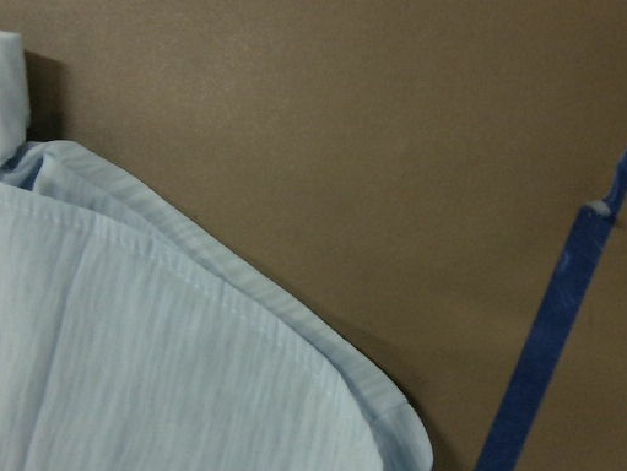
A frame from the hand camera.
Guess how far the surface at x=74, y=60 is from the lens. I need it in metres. 0.212
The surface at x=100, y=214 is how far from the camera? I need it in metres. 0.197
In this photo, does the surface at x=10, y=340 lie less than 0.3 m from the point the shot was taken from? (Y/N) Y
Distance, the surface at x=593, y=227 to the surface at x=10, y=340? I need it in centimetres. 19.7
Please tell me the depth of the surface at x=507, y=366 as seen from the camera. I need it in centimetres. 16.5
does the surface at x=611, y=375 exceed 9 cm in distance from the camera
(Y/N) Y
